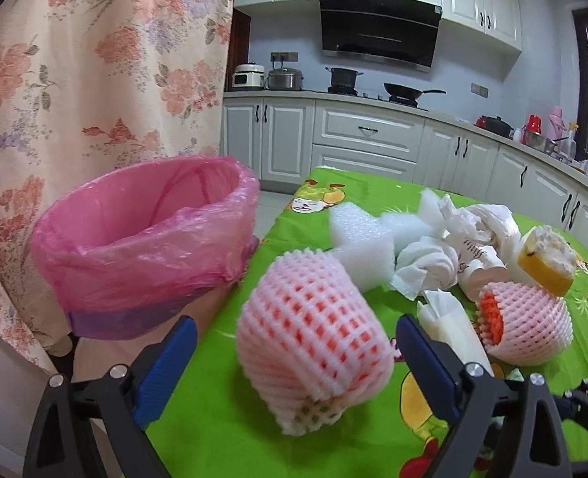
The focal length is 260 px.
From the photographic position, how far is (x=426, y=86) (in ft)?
5.425

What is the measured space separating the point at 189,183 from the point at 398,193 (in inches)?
13.86

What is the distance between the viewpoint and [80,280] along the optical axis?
0.128 meters

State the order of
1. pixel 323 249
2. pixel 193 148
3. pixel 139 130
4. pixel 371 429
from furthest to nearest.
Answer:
pixel 193 148 → pixel 139 130 → pixel 323 249 → pixel 371 429

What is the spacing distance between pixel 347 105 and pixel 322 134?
267mm

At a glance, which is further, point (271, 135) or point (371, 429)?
point (271, 135)

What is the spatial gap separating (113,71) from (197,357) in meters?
0.425

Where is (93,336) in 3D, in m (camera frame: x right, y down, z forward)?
(-0.163, 0.076, 0.148)

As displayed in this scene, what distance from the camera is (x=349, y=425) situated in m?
0.122

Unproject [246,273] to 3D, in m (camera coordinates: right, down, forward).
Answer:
(-0.045, 0.033, 0.237)

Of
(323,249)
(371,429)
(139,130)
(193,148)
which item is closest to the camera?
(371,429)

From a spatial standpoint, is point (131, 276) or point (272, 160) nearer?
point (131, 276)

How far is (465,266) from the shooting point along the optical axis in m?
0.207

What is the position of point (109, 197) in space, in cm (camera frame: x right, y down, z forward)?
(-25.1, -5.8, 27.8)

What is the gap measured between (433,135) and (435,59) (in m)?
0.873

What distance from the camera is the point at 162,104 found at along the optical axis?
41.0 cm

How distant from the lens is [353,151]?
1637mm

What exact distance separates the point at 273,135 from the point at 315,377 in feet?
6.002

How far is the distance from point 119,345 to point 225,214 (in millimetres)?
133

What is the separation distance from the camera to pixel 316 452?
4.21 inches

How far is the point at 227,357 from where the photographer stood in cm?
16.1

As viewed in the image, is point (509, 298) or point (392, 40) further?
point (392, 40)

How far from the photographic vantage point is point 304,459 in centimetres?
10.3
